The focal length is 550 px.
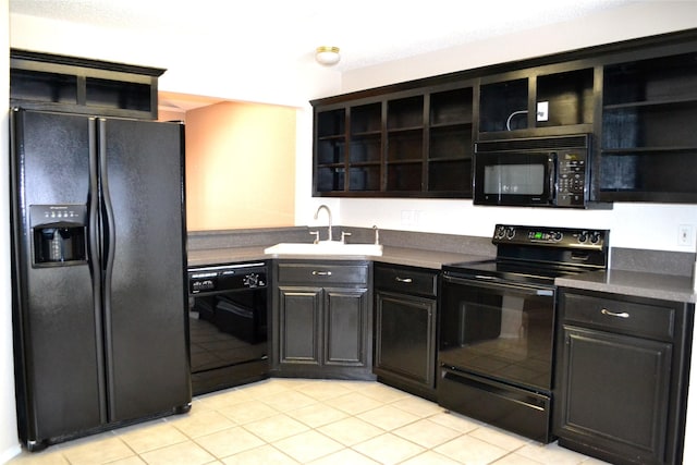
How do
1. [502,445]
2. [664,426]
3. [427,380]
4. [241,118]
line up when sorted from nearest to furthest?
[664,426]
[502,445]
[427,380]
[241,118]

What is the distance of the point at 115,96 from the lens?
3.69 meters

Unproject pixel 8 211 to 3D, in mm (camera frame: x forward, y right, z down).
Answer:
(2781, -1719, -105)

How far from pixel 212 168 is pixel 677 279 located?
5.01m

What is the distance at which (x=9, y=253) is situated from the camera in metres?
2.79

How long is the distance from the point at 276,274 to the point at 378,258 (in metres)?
0.74

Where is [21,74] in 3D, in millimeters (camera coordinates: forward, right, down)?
(3318, -1973, -952)

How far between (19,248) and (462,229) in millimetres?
2793

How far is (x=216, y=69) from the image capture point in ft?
13.4

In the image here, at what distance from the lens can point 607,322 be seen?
2670 mm

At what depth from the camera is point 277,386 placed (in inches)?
152

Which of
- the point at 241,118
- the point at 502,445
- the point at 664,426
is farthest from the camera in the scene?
the point at 241,118

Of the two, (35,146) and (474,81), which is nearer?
(35,146)

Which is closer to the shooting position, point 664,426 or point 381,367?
point 664,426

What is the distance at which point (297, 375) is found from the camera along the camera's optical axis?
399cm

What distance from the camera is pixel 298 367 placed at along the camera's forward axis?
3.94m

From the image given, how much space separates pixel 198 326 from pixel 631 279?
253 cm

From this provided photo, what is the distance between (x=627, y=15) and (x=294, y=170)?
9.12 feet

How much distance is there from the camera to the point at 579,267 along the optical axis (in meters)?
3.23

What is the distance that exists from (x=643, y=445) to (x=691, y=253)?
1.04 meters

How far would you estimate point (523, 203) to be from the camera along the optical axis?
10.9ft

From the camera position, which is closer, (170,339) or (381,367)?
(170,339)

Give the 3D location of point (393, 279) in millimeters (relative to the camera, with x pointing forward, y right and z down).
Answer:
(3723, 306, 317)
